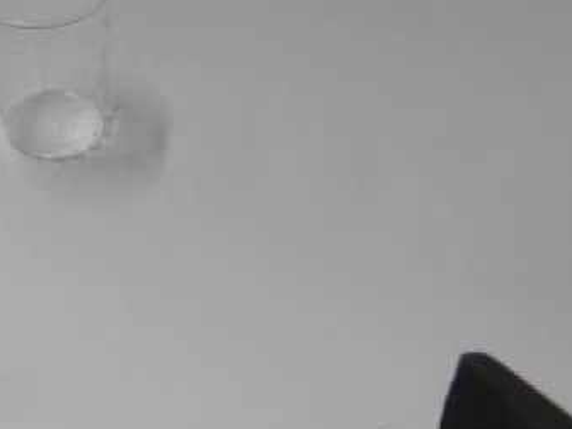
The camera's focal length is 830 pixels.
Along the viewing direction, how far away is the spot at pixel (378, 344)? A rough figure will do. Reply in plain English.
From where the picture was taken, the spot at pixel (378, 344) is about 38 cm away.
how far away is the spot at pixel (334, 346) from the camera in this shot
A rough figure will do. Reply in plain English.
The spot at pixel (334, 346) lies at roughly 38 cm from the camera.
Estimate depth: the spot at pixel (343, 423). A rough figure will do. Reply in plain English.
The spot at pixel (343, 423) has a depth from the camera of 35 cm.
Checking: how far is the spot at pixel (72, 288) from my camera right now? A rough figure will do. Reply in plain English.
The camera is separated from the spot at pixel (72, 288) by 38 cm.
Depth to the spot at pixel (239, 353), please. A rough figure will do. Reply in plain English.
The z-distance from the camera to the spot at pixel (239, 353) is 37 cm.
